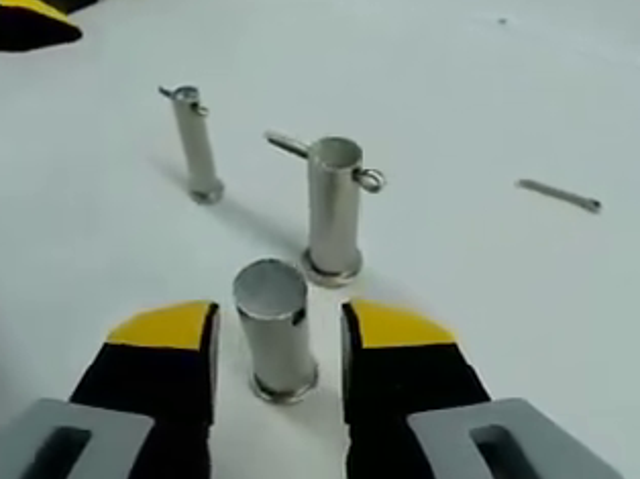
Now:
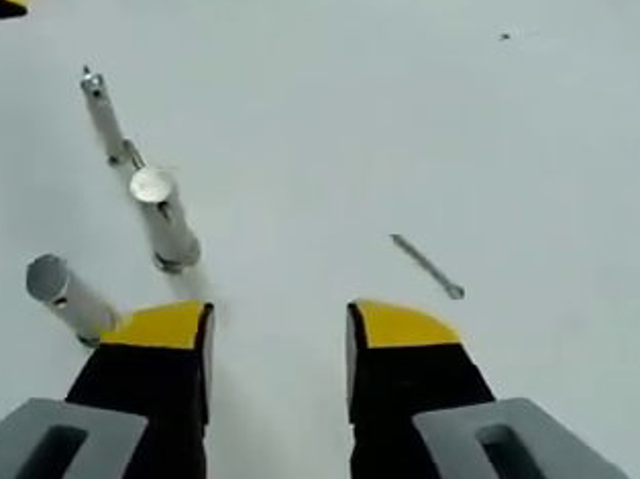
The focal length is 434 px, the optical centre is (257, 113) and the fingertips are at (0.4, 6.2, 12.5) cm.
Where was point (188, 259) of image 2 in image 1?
[352, 269]
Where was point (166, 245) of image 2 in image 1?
[330, 254]
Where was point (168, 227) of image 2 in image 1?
[332, 230]
